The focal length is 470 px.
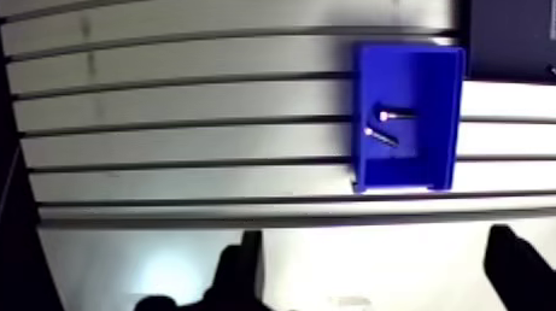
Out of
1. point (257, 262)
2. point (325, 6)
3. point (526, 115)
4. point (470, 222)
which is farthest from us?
point (470, 222)

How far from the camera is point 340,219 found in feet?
1.829

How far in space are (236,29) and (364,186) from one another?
22.1 cm

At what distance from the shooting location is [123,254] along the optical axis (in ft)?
1.894

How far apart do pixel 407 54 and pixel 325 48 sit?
9.0 centimetres

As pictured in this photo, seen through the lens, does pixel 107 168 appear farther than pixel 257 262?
Yes

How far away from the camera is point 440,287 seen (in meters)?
0.581

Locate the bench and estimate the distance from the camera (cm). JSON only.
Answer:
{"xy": [186, 112], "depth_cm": 52.0}

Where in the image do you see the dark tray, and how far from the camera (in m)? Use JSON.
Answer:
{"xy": [511, 27], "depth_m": 0.463}

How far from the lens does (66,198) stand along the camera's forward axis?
56.4 centimetres

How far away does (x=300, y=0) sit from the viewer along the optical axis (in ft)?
1.547

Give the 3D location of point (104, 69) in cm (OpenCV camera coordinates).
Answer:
(-20.1, -10.1, 50.4)

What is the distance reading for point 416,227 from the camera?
549 mm

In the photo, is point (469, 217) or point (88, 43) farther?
point (469, 217)

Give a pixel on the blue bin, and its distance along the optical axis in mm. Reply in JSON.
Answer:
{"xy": [443, 100], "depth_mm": 463}

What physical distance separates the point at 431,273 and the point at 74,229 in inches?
18.75

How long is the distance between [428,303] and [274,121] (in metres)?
0.327

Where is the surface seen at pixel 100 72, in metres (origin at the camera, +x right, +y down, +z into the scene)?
(-0.206, -0.098, 0.505)

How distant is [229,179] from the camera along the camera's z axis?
54.7 centimetres

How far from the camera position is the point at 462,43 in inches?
18.50
